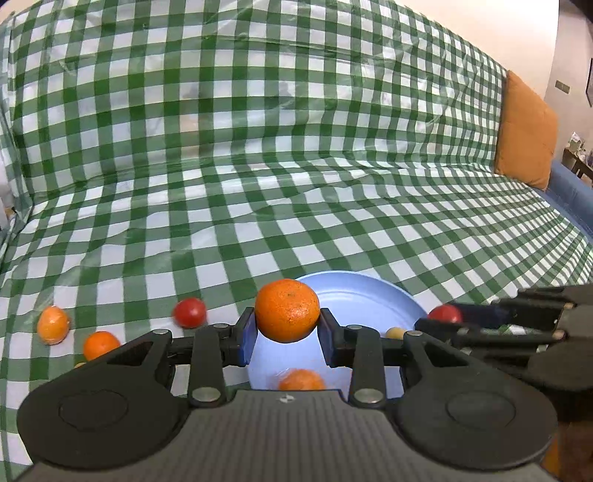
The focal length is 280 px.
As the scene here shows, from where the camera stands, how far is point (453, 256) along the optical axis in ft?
1.308

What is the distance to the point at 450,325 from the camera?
15.3 centimetres

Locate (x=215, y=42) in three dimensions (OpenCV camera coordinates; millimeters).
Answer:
(-126, -349, 364)

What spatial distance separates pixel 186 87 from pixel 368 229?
38.7cm

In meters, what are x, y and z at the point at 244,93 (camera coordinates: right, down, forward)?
(-0.081, -0.280, 0.444)

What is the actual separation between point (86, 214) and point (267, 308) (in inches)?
14.99

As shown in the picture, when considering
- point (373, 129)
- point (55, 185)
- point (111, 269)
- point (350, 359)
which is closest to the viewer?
point (350, 359)

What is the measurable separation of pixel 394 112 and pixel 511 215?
42.6 cm

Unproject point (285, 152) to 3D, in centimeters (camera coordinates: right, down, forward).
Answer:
(-0.7, -19.3, 54.0)

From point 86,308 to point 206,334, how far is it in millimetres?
245

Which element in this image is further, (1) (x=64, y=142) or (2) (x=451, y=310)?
(1) (x=64, y=142)

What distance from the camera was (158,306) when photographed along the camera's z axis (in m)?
0.269

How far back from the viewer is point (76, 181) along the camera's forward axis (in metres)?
0.378

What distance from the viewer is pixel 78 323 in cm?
22.3

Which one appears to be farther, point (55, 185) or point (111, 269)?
point (55, 185)

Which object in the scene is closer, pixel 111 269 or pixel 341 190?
pixel 111 269

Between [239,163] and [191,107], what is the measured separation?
143mm

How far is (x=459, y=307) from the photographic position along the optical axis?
18.0 centimetres

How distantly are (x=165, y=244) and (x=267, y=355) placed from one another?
0.643 feet

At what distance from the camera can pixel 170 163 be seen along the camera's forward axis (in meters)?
0.452

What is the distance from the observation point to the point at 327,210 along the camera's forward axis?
1.421 ft

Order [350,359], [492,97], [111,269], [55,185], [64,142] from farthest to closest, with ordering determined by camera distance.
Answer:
[492,97] → [55,185] → [64,142] → [111,269] → [350,359]

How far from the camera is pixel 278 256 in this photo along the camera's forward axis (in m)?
0.344
